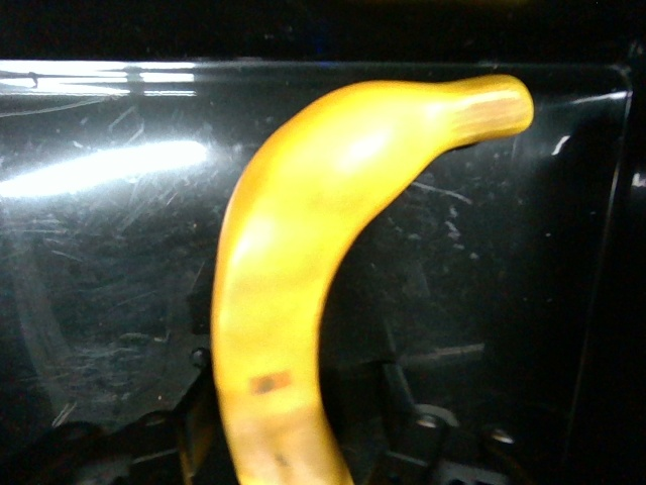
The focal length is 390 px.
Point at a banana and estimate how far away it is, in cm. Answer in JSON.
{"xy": [302, 293], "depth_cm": 11.6}
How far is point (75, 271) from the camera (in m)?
0.147
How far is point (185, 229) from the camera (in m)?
0.143
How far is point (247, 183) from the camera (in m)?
0.111
